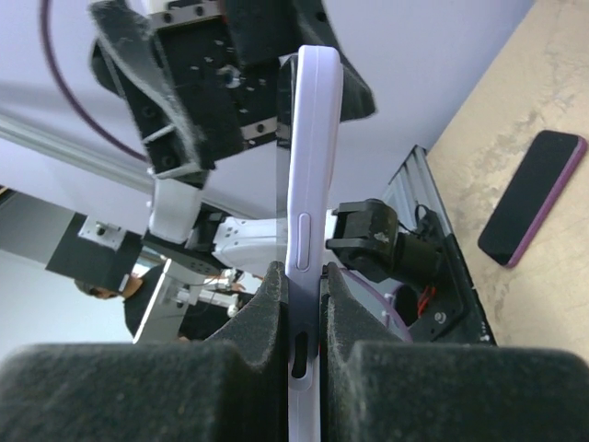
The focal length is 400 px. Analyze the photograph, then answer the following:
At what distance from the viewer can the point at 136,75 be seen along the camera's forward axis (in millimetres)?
207

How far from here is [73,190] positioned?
1.065 m

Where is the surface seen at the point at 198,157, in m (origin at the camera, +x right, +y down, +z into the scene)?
(-0.042, -0.028, 0.176)

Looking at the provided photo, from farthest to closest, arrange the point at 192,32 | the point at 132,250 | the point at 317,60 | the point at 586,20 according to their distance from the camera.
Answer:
the point at 132,250
the point at 586,20
the point at 192,32
the point at 317,60

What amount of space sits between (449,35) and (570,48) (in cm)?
20.5

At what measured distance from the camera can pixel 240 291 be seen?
5.984 ft

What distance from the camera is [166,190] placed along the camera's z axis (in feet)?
1.539

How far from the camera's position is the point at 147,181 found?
818 millimetres

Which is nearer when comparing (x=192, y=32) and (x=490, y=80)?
(x=192, y=32)

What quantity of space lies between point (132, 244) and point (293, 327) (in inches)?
50.65

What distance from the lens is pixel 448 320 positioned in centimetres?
45.6

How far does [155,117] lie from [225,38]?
0.074 metres

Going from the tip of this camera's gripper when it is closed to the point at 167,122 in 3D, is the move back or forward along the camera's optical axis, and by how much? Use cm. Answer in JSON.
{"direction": "forward", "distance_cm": 9.2}

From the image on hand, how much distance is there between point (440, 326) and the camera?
468 mm

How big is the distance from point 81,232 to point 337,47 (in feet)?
3.957

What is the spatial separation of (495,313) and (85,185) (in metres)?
0.998

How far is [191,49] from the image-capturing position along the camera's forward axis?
0.851ft

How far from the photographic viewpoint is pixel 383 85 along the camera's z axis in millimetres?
671

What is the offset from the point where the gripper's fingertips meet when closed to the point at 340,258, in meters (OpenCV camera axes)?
(0.053, 0.028, 0.339)

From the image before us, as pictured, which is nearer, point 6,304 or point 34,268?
point 6,304

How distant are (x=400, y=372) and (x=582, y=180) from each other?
0.420 m

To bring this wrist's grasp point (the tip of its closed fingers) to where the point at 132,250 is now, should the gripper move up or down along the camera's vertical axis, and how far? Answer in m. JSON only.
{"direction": "down", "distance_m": 0.073}

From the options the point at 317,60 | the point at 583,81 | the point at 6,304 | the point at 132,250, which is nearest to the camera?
the point at 317,60

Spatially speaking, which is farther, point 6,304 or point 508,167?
point 6,304

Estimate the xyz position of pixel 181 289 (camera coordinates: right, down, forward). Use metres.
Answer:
(-0.372, 0.228, 1.336)

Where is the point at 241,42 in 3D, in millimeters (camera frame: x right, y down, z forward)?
(-33, -112, 255)

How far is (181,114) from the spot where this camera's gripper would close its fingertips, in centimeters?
9.3
